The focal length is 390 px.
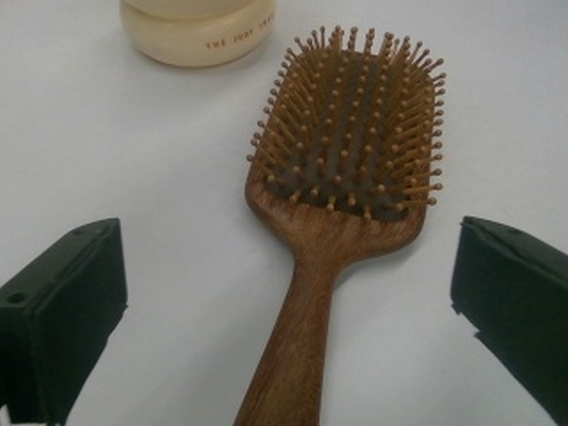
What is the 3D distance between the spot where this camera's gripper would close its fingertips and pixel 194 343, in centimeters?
7.0

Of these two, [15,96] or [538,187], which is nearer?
[538,187]

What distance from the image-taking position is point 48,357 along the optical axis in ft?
0.201

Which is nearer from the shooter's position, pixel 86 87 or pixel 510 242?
pixel 510 242

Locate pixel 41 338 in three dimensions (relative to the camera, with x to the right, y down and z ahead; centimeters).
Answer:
(-4.0, 2.1, 6.0)

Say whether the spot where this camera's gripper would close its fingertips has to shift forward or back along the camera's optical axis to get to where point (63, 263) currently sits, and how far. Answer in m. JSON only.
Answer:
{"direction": "back", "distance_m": 0.044}

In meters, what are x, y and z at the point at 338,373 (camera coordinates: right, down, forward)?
(0.020, 0.062, 0.152)

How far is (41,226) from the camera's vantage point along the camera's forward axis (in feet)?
0.587

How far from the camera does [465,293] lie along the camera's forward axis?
9.5cm

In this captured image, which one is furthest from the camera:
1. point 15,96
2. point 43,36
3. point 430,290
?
point 43,36

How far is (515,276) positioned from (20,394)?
0.093 m

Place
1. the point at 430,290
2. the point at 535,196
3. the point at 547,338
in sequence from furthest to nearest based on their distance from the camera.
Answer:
the point at 535,196 > the point at 430,290 > the point at 547,338

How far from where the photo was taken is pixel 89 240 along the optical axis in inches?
3.15

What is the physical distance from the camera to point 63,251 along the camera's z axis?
0.246 feet

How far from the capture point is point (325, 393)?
5.82 inches

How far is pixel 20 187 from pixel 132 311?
0.098 m

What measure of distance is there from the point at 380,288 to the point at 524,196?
92 mm

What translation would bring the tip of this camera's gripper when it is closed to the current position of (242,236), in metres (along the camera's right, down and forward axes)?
(-0.019, 0.004, 0.068)

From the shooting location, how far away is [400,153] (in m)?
0.182

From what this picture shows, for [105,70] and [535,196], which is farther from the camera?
[105,70]

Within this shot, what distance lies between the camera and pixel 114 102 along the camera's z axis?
0.227 meters

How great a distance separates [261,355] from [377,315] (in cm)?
5.1

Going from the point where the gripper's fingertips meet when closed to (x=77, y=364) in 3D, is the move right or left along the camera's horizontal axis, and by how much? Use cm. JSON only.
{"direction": "left", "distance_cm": 3.8}

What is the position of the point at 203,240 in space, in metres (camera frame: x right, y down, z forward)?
(-0.039, 0.013, 0.179)

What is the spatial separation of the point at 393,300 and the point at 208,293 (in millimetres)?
79

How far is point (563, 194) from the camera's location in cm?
20.4

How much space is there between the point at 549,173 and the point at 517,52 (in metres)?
0.101
